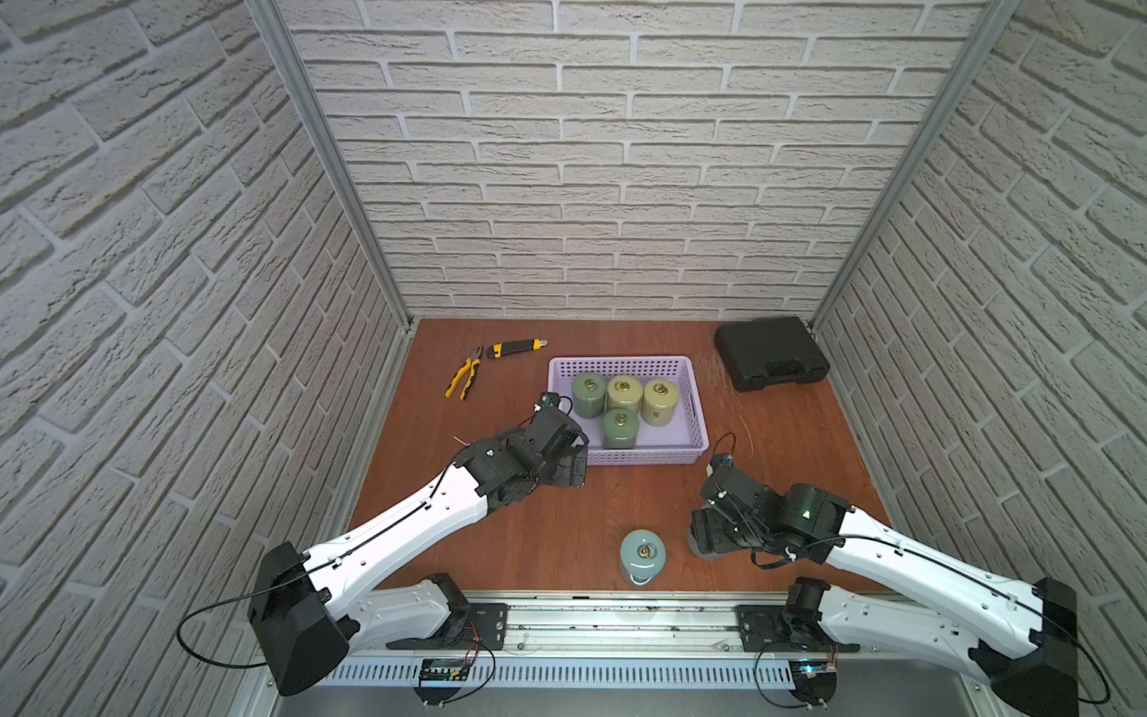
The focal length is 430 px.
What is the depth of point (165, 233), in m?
0.547
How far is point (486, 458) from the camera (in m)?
0.535
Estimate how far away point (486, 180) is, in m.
0.949
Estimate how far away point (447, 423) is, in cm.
102.7
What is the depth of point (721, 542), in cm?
66.9
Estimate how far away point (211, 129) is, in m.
0.612
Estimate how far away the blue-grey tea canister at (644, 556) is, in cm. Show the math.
Edges: (620, 556), (667, 556)
Real size ≈ 8.1 cm
Size in pixels = 667 - 620 = 47 px
Distance from the camera = focal length × real size / size in pixels = 430 × 8.1 / 47 = 74.1 cm
